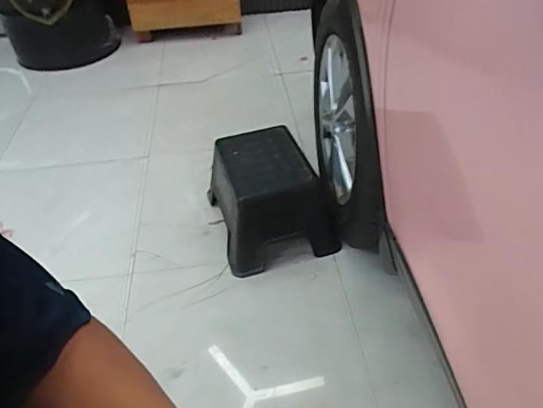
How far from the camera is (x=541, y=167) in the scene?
1269mm

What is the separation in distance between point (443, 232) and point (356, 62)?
2.089ft

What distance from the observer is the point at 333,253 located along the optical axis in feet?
4.651

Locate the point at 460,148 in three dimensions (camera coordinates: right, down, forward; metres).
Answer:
(0.547, -0.160, 1.365)

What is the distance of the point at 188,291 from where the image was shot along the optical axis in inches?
55.32

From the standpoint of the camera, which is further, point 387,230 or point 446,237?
point 446,237

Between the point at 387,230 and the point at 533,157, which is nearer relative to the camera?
the point at 387,230

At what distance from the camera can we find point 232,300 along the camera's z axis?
54.58 inches

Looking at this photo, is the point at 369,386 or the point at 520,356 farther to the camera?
the point at 520,356

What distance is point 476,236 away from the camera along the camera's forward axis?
1.522m

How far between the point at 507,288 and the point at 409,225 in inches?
14.43

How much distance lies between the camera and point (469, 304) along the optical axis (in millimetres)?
1586

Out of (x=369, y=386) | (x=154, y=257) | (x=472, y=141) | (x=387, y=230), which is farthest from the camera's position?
(x=154, y=257)

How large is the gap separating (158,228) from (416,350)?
36.48 inches

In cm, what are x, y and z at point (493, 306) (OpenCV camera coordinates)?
(72.1, 33.2, 153.6)

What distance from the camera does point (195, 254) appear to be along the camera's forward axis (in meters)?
1.482

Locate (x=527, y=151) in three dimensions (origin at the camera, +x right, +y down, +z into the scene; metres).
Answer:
(0.680, -0.139, 1.258)

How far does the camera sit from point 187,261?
57.88 inches

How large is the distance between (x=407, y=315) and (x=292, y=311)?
1.025 ft

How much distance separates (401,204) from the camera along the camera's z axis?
167.2 cm

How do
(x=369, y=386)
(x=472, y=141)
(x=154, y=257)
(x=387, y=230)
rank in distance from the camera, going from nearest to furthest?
(x=387, y=230) < (x=369, y=386) < (x=472, y=141) < (x=154, y=257)

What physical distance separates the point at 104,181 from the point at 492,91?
1455 mm

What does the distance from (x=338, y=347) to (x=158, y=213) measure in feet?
2.812
